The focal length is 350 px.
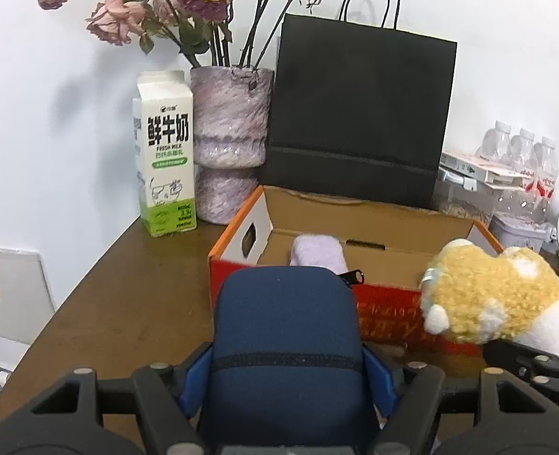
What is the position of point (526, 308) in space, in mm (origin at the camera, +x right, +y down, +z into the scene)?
(135, 41, 155)

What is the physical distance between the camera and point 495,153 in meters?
0.564

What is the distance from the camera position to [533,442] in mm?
47

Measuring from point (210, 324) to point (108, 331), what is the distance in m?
0.103

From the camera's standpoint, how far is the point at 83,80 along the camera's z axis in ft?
1.853

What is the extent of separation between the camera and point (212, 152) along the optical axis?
1.588 ft

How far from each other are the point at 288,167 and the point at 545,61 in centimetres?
56.7

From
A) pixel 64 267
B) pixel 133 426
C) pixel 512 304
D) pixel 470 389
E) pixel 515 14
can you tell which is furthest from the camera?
pixel 64 267

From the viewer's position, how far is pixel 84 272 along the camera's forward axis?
736 millimetres

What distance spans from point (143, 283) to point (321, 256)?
0.677ft

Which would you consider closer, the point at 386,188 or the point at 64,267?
the point at 386,188

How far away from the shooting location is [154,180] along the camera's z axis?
46.2 centimetres

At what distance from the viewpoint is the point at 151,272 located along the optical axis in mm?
407

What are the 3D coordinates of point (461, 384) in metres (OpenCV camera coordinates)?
(0.054, 0.045, 0.087)

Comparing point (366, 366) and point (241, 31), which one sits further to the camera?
point (241, 31)

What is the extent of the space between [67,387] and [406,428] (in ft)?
0.286

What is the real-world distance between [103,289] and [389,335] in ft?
1.026

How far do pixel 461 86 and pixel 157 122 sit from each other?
0.512m

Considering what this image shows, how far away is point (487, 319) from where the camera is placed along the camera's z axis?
0.156 m

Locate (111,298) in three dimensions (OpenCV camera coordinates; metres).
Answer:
(-0.185, 0.074, 0.351)

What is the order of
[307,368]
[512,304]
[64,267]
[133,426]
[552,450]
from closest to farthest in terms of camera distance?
[552,450]
[307,368]
[512,304]
[133,426]
[64,267]

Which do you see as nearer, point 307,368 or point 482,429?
point 482,429

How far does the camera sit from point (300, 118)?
485 mm
